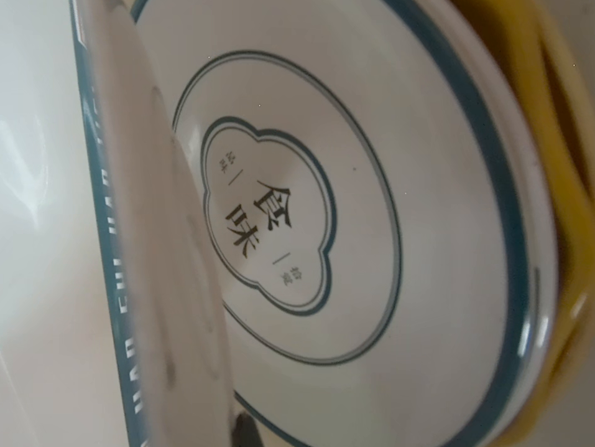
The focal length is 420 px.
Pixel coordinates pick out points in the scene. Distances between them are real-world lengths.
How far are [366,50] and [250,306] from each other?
11.9 cm

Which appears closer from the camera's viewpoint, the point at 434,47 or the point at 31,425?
the point at 434,47

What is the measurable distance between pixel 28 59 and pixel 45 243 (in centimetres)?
8.7

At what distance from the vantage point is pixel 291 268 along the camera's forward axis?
16.2 cm

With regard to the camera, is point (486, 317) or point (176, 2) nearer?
point (486, 317)

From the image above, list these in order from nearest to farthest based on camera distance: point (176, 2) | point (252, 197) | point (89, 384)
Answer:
point (176, 2)
point (252, 197)
point (89, 384)

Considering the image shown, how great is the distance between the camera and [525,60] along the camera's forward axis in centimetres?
8.8

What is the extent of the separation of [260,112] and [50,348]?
0.552 feet

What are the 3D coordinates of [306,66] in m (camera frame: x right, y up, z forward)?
(0.002, 0.042, 0.121)

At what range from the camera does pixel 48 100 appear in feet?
0.583

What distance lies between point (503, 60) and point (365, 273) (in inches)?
2.65

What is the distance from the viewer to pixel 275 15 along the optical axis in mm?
116

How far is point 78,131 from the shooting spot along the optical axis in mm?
193

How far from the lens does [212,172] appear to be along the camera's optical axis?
0.173 metres

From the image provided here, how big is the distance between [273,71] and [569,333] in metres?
0.097

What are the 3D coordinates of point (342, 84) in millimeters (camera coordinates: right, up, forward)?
(11, 35, 114)

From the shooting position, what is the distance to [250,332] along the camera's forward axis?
19.3cm

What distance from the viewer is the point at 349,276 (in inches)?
5.62

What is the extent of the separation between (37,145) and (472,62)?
186 mm

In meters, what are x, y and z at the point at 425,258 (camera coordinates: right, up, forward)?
(0.031, -0.008, 0.116)

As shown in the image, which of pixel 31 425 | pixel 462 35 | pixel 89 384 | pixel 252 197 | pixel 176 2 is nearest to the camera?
pixel 462 35

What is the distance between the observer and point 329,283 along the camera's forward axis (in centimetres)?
15.1

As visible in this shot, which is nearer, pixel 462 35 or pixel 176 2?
pixel 462 35
